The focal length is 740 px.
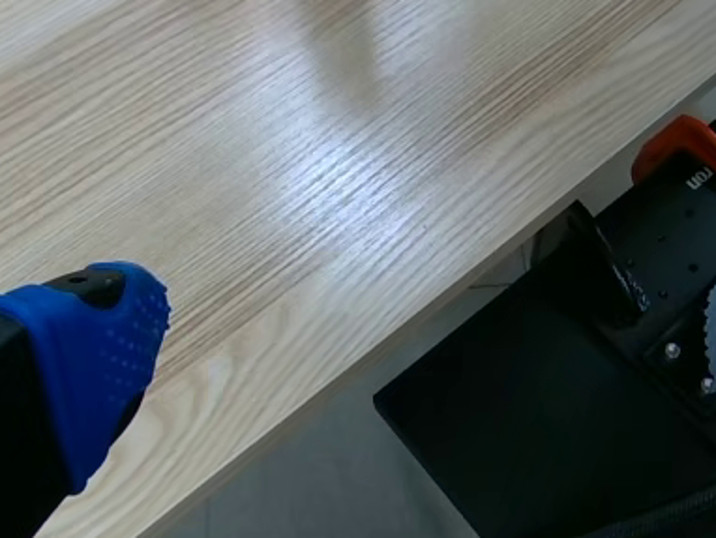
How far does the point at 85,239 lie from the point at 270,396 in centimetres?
9.9

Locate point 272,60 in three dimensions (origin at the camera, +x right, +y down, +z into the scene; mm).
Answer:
(-36, -89, 316)

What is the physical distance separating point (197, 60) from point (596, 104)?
0.555 feet

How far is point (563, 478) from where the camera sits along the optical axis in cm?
46.3

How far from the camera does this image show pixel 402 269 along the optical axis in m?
0.27

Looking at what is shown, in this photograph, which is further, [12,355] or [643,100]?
[643,100]

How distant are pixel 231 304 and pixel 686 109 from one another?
0.20 m

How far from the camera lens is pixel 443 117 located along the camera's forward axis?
0.30 m

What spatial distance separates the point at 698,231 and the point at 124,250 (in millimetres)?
387

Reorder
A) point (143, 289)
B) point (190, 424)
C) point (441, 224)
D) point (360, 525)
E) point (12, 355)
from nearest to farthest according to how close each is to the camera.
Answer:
point (12, 355) → point (143, 289) → point (190, 424) → point (441, 224) → point (360, 525)

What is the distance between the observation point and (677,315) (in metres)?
0.48

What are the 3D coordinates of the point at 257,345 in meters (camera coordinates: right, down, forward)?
(-0.036, 0.028, 0.267)

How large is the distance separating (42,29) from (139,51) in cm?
4.9

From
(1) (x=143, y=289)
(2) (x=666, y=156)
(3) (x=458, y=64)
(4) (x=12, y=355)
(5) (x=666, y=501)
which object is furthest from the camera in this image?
(2) (x=666, y=156)

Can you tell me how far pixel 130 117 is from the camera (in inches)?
12.21

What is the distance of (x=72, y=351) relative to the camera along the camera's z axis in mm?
93

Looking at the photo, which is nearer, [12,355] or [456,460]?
[12,355]

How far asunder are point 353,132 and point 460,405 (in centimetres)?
25.0

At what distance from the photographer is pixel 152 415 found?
259mm

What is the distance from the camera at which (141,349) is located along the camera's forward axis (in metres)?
0.11

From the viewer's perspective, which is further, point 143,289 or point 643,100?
point 643,100

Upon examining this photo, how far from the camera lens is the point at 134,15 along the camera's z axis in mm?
332

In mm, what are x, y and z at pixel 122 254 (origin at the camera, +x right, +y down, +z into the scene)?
(-90, -6, 285)
